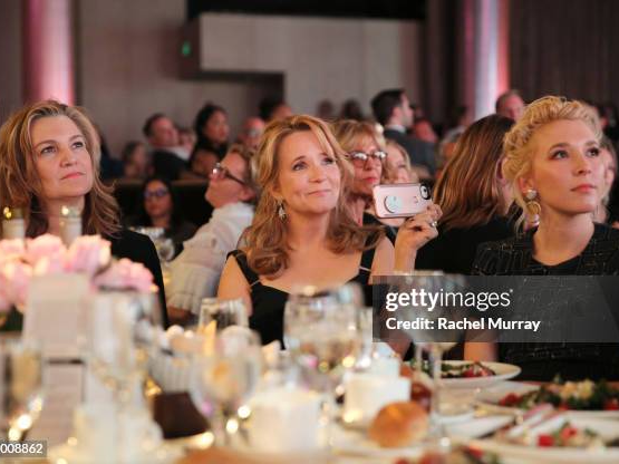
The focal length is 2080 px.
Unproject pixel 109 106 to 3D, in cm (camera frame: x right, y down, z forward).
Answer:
(-218, -137, 2277)

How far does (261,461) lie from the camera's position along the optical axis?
9.17 ft

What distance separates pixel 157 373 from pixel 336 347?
38cm

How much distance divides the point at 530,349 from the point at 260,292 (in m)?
1.10

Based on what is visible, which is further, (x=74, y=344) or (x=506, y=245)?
(x=506, y=245)

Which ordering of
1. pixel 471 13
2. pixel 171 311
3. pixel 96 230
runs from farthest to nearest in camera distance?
pixel 471 13
pixel 171 311
pixel 96 230

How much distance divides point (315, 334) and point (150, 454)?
49 centimetres

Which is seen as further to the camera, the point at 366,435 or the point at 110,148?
the point at 110,148

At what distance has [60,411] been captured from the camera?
10.8 ft

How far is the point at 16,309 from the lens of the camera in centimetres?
340

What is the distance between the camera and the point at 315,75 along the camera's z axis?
22270 millimetres

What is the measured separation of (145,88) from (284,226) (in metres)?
17.0

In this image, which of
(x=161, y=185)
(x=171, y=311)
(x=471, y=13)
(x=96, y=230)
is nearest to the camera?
(x=96, y=230)

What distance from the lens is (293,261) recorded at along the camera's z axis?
603cm

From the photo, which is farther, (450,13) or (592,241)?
(450,13)

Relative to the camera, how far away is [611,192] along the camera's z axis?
457 inches

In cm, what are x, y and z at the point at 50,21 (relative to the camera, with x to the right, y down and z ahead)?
(-228, -185, 1835)

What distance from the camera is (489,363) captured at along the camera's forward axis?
14.7ft

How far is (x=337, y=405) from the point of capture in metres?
3.69

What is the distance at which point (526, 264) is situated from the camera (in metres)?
5.19

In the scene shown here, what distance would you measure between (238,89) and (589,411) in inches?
779

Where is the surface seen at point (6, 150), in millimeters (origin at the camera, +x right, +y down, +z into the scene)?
(-885, -239, 6078)

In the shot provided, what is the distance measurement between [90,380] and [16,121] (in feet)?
9.61
